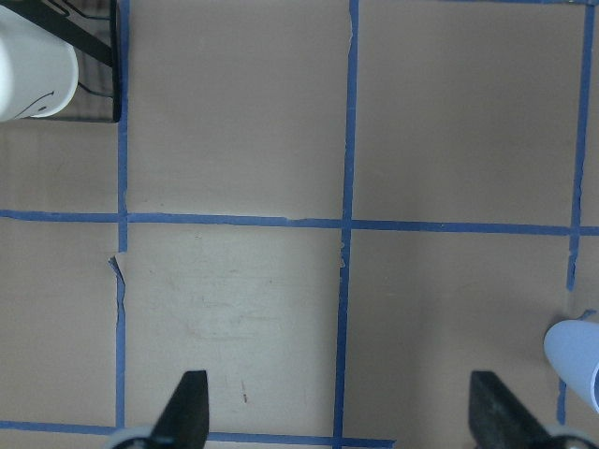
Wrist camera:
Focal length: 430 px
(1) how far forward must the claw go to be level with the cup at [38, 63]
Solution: Around 19.6 centimeters
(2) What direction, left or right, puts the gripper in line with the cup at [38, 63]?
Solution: Left
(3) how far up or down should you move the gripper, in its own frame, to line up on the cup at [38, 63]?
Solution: 16.4 centimeters up
